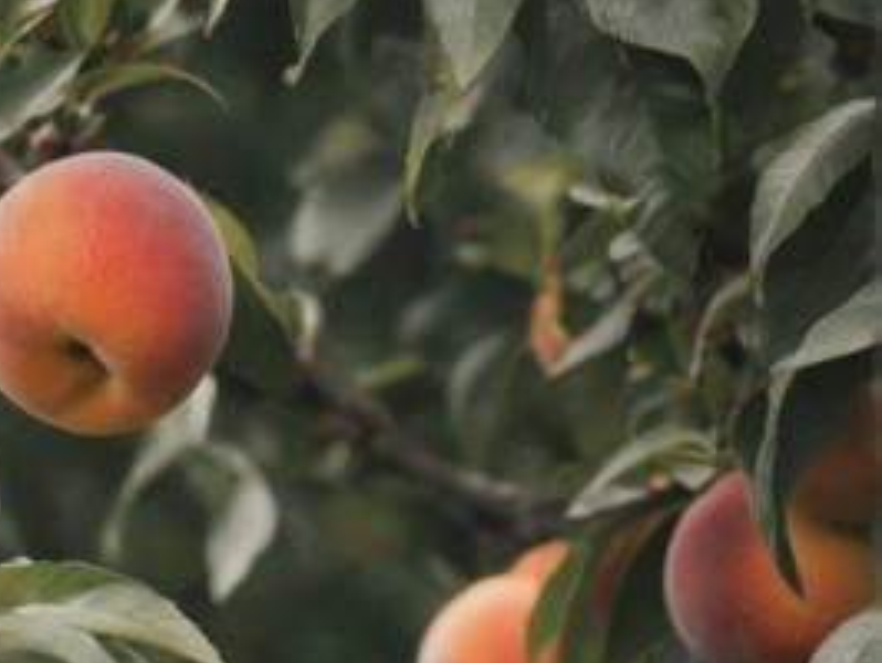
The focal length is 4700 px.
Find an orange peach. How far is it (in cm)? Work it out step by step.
Position in the image: (97, 293)
Opposite edges: (74, 429), (121, 154)
Apparent size = √((121 − 74)² + (429 − 154)²) = 279 px
True size ≈ 7.3 cm
Depth = focal length × true size ÷ apparent size = 4700 × 7.3 ÷ 279 = 123.0 cm
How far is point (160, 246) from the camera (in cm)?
121.3
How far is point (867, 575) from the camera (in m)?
1.33
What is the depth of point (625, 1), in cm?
120.9
